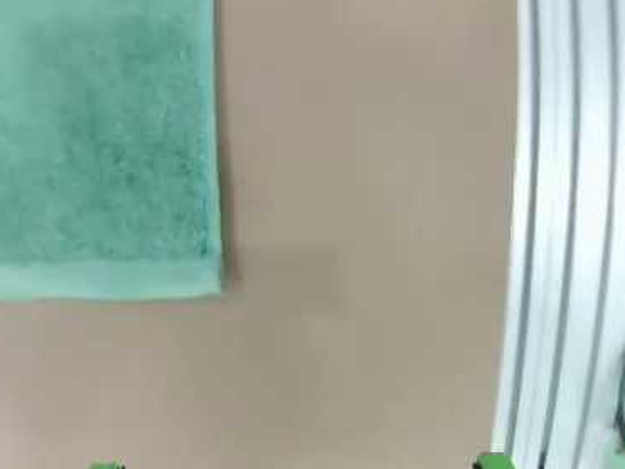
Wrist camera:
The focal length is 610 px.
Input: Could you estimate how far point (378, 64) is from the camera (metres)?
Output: Roughly 0.263 metres.
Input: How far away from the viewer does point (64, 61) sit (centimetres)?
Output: Roughly 26.9 centimetres.
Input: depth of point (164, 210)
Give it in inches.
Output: Roughly 11.0 inches.
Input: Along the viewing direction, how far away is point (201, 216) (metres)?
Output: Roughly 0.279 metres.
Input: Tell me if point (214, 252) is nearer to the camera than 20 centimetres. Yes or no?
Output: No.
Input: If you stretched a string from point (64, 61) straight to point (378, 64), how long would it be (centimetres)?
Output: Roughly 14.6 centimetres.
